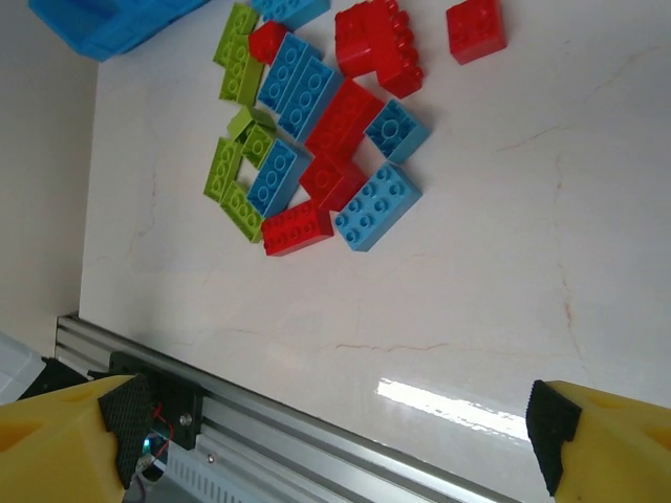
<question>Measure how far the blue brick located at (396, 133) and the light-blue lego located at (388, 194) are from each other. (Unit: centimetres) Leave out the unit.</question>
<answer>4.3</answer>
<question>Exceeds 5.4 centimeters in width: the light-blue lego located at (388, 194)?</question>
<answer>no</answer>
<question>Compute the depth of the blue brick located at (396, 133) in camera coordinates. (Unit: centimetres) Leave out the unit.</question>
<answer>28.7</answer>
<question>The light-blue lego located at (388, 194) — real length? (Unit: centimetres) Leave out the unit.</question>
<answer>6.4</answer>
